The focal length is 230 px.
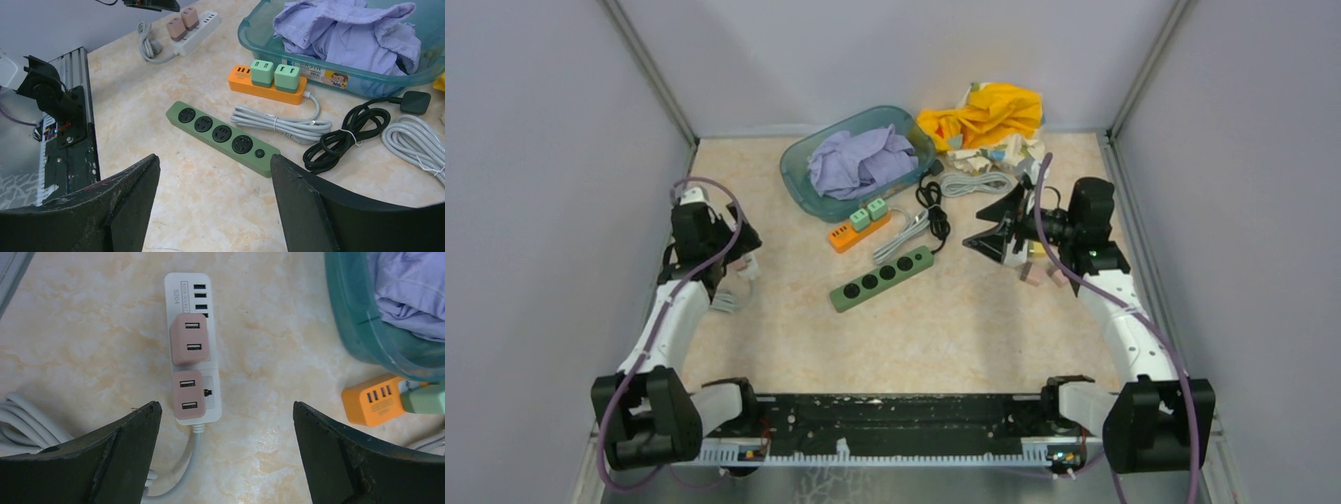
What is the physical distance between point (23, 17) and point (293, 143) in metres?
0.810

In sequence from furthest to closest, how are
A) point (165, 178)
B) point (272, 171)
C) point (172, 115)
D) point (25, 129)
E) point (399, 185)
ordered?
1. point (25, 129)
2. point (172, 115)
3. point (165, 178)
4. point (399, 185)
5. point (272, 171)

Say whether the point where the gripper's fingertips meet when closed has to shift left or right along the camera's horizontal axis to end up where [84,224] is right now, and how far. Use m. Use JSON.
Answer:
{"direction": "left", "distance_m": 0.036}

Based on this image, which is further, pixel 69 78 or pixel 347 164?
pixel 69 78

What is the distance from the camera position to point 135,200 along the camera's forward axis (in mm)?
105

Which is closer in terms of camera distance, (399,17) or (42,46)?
(399,17)

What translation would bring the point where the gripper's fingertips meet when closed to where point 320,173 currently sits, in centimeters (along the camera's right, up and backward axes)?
(15.6, -5.0, -20.4)

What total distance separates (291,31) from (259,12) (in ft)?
0.298

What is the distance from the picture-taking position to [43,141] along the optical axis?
546 millimetres

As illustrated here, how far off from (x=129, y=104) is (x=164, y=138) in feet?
0.504

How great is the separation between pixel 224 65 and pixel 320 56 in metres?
0.216

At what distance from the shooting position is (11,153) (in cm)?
54.5

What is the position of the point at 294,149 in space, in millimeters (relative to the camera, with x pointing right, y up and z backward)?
(126, -38, -400)

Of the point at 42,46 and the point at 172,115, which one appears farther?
the point at 42,46

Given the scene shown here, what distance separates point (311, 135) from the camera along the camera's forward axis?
0.372 m

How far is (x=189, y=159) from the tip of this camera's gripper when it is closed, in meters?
0.296

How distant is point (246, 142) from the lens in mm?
394

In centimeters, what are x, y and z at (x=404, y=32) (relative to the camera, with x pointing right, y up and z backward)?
(32.2, 16.9, -39.8)

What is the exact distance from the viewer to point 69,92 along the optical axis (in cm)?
62.8

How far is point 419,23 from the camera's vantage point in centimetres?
43.4

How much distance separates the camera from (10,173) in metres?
0.510

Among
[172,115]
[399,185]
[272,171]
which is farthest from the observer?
[172,115]

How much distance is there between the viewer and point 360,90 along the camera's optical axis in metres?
0.404

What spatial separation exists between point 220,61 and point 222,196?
33.7 centimetres

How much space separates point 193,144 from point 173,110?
0.082 m

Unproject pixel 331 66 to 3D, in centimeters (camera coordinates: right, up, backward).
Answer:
(18.2, 10.1, -37.6)

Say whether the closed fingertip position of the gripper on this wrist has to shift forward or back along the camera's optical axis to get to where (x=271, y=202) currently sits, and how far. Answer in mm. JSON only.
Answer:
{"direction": "forward", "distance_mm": 212}
